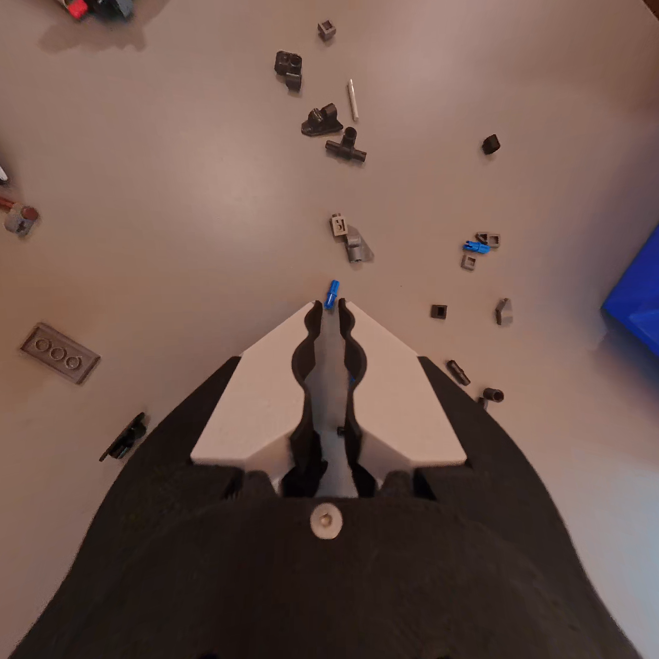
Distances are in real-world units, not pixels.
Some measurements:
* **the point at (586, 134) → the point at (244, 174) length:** 22.7 cm
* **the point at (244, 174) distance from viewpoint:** 15.6 cm
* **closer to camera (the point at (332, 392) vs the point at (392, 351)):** the point at (392, 351)
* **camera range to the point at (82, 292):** 14.2 cm
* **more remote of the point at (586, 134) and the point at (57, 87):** the point at (586, 134)
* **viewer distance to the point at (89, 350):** 13.9 cm
